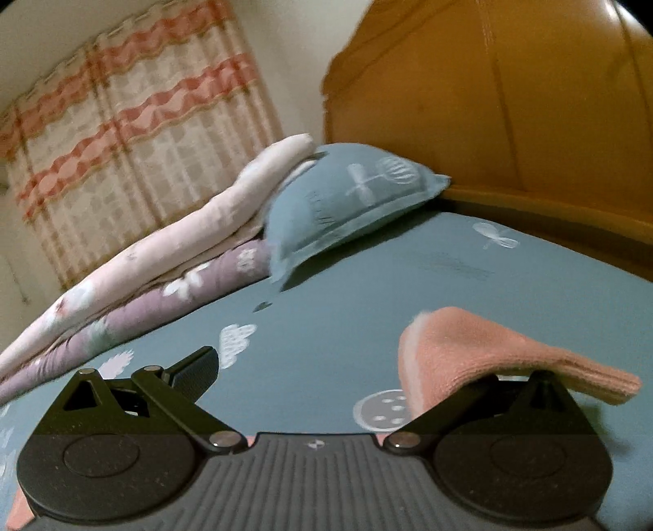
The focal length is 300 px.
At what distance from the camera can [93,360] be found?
0.706m

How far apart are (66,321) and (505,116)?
3.870ft

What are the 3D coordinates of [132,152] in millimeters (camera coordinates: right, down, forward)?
(-1382, -972, 1852)

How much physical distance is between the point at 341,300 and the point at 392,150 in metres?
0.540

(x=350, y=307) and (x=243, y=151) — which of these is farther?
(x=243, y=151)

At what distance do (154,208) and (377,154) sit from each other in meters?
1.931

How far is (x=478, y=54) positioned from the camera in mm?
356

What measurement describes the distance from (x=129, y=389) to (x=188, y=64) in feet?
8.342

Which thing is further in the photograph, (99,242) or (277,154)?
(99,242)

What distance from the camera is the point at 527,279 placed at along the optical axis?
332mm

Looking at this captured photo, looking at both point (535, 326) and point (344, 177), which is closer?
point (535, 326)

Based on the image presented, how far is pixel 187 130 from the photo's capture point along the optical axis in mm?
1924

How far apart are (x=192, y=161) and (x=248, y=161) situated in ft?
1.405

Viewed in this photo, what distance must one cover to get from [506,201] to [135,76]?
257.1 centimetres

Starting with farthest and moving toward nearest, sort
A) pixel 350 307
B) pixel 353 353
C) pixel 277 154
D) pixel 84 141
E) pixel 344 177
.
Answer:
1. pixel 84 141
2. pixel 277 154
3. pixel 344 177
4. pixel 350 307
5. pixel 353 353

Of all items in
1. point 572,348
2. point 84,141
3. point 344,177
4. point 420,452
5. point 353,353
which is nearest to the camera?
point 420,452

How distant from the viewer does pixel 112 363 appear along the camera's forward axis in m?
0.628

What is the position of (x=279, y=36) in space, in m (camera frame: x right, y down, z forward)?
(-0.245, -1.651, 1.563)

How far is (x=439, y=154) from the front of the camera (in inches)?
23.63

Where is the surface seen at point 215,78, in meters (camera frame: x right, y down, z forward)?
(-0.753, -1.521, 1.832)

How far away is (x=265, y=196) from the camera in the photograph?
73.4cm

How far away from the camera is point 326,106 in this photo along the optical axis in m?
1.278

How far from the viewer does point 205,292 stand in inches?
28.67
